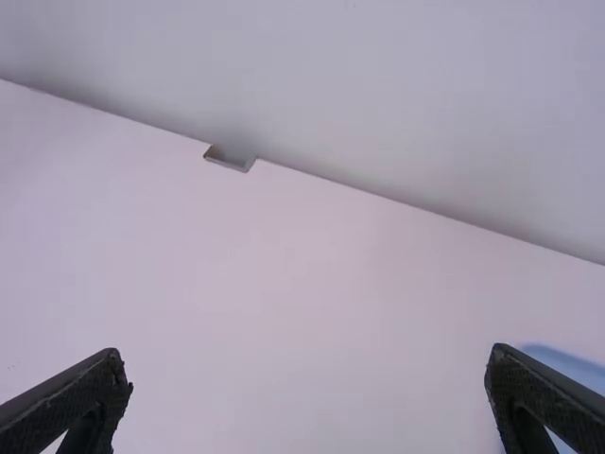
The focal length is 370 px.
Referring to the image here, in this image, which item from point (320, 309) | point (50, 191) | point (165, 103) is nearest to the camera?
point (320, 309)

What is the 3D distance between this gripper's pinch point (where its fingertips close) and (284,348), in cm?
25.6

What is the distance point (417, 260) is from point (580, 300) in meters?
0.183

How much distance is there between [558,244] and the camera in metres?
0.469

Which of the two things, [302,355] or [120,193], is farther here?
[120,193]

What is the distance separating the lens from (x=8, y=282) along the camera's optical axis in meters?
0.352

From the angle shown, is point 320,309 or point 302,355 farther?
point 320,309

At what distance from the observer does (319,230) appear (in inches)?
16.81

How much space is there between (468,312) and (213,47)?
40.4 cm

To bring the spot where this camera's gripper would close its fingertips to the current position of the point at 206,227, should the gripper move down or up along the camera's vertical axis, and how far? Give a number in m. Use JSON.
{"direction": "up", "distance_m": 0.039}

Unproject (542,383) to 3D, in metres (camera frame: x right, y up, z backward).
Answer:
(0.047, -0.030, -0.072)

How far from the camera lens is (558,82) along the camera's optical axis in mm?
342

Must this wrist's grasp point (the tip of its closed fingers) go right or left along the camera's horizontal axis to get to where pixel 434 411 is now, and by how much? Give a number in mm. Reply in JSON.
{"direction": "right", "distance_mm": 112}

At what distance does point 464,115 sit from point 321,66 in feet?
0.528

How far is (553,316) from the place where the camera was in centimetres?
38.6

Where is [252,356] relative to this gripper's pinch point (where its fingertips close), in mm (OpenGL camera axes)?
(-46, -77, -238)

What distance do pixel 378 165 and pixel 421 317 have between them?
197 mm

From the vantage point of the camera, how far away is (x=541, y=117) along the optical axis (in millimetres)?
368

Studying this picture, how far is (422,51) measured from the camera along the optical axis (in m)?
0.359

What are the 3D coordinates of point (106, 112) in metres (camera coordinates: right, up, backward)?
(-0.277, 0.167, -0.516)

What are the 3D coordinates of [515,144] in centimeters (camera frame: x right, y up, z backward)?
(22.7, 9.4, -39.4)

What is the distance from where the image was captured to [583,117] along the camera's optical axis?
35.6cm

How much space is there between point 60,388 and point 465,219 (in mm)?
492

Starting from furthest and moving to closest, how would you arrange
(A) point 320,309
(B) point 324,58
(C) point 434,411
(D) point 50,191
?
(D) point 50,191 > (B) point 324,58 > (A) point 320,309 > (C) point 434,411

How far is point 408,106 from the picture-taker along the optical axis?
1.318 ft

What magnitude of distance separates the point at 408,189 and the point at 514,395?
0.419m

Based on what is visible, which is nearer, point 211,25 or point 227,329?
point 227,329
